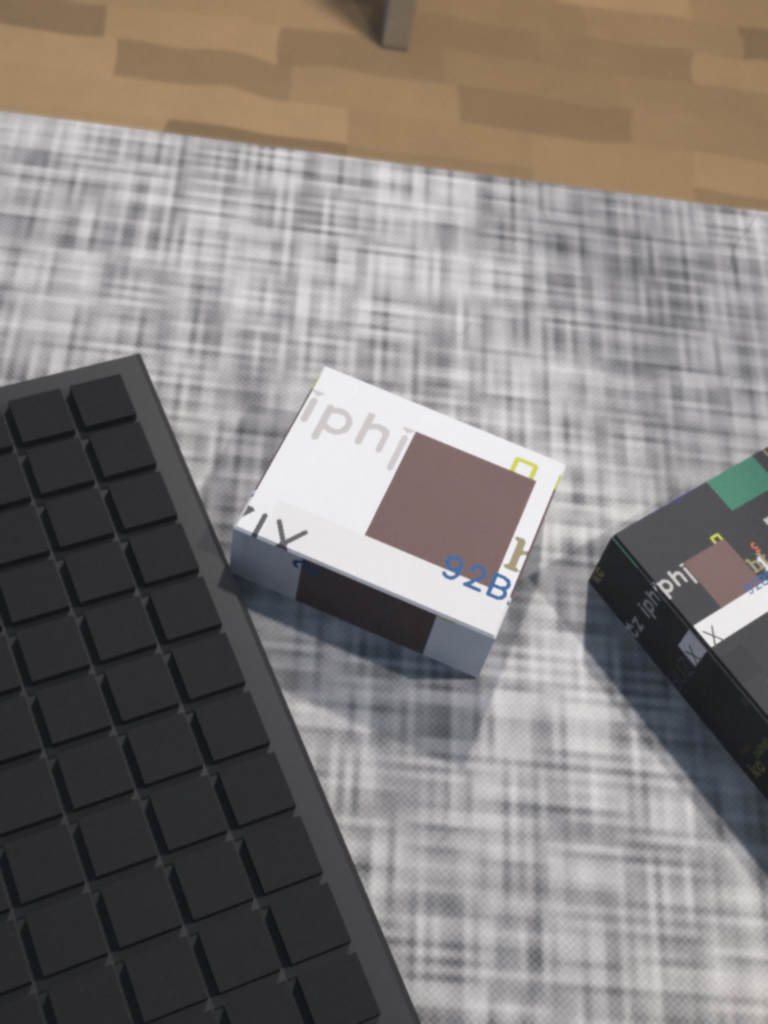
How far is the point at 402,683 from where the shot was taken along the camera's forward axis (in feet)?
1.37

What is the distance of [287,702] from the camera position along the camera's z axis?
1.342 feet

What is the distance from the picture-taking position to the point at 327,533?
0.41 metres

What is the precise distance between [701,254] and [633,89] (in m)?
1.22

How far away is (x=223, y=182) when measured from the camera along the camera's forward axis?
0.51m

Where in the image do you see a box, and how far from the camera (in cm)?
[395, 520], 41.5 cm

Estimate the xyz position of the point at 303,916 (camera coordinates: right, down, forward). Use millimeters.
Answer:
(-20, 102, 360)

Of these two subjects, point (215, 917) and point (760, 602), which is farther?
point (760, 602)

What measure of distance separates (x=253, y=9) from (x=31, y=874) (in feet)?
4.79

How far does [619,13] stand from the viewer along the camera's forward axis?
174.0 centimetres

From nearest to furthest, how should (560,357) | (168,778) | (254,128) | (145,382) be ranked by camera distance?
(168,778) → (145,382) → (560,357) → (254,128)

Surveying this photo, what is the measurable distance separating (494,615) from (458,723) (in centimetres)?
3.5

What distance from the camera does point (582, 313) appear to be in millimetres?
504

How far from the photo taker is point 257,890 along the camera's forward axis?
365 millimetres

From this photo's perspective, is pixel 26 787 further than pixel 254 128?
No

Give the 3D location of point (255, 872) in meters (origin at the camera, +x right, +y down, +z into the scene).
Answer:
(-0.033, 0.093, 0.366)

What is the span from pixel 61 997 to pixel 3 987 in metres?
0.01

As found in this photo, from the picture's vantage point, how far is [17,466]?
0.42 m
